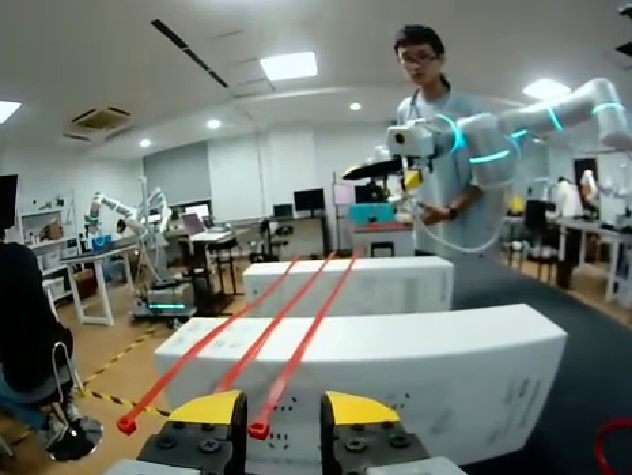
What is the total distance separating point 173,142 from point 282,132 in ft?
6.81

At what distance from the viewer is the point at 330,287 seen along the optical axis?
14.11 inches

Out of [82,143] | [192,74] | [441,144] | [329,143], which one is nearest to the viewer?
[441,144]

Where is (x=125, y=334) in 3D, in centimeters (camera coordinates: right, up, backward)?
(-172.0, -84.5, -209.2)

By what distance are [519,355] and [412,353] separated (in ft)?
0.25

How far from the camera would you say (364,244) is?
6.131 feet

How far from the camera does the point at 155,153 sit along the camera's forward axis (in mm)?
5209

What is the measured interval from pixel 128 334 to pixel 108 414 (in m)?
1.23

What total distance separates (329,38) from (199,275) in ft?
8.75

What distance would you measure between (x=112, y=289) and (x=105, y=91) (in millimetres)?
2955

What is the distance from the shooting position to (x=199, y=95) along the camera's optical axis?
3.33 meters

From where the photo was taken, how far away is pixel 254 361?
14.5cm

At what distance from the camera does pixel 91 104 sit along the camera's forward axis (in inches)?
95.90

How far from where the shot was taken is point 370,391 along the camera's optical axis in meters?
0.14

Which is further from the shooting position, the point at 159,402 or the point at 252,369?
the point at 159,402

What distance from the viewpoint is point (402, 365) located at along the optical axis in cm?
14.0

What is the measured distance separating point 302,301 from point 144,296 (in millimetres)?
2891

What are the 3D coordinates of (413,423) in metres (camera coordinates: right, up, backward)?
(0.064, -0.112, -0.143)

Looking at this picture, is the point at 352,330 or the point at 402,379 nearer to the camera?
the point at 402,379

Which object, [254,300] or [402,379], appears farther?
[254,300]

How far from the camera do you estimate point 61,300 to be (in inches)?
118.90

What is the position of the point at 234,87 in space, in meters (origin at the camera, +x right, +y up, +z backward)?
(-1.007, 1.999, -3.322)

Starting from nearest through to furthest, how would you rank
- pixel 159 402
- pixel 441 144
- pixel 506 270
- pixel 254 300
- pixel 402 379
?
pixel 402 379 < pixel 254 300 < pixel 441 144 < pixel 506 270 < pixel 159 402
